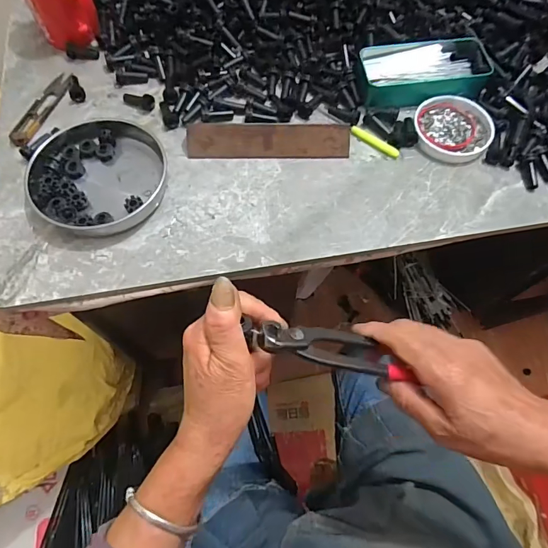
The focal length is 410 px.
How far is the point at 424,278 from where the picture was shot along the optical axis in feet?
3.951

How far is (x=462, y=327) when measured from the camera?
124.6 cm

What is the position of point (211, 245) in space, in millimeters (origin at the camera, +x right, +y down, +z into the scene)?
(-64, -29, 418)

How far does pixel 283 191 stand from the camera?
0.447 m

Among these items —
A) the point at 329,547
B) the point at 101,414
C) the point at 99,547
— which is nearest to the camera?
the point at 99,547

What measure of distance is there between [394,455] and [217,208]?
0.361 m

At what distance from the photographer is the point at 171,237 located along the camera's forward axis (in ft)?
1.384

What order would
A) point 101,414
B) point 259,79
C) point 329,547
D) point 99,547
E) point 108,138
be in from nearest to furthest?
point 99,547, point 329,547, point 108,138, point 259,79, point 101,414

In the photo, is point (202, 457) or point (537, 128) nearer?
point (202, 457)

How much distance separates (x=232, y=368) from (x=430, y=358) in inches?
5.51

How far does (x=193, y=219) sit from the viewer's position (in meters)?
0.430

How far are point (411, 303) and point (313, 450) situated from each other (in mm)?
508

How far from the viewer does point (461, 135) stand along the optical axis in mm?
477

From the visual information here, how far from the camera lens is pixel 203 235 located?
422 mm

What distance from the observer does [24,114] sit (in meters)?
0.488

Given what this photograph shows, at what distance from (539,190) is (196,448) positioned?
1.470 feet

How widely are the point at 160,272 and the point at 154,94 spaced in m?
0.242

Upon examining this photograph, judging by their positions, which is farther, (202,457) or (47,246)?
(47,246)

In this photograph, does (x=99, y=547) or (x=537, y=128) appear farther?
(x=537, y=128)

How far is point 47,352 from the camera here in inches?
30.93

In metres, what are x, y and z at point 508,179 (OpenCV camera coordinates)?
(0.268, -0.108, 0.463)

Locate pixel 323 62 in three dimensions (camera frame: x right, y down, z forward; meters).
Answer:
(0.063, -0.271, 0.519)

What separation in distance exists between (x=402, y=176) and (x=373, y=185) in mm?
37
